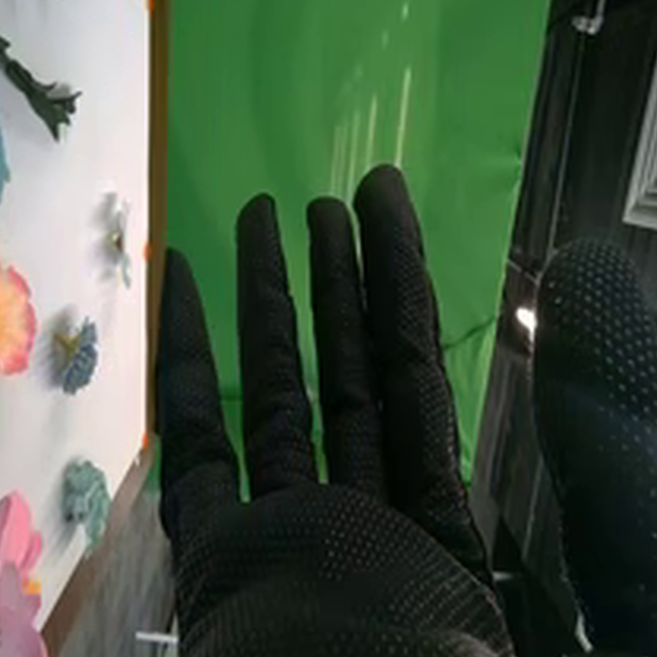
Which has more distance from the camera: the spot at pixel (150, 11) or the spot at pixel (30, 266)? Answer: spot at pixel (150, 11)
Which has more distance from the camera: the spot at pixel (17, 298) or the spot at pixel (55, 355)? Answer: spot at pixel (55, 355)
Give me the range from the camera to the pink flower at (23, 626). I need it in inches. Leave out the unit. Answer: 8.5
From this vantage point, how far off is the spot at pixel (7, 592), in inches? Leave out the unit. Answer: 8.5
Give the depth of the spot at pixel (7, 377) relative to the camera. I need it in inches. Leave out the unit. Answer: 8.8
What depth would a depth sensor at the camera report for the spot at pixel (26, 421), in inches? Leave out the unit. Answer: 9.5
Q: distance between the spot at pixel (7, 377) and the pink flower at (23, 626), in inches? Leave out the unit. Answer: 3.5
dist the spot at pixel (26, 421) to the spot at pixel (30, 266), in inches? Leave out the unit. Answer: 2.4
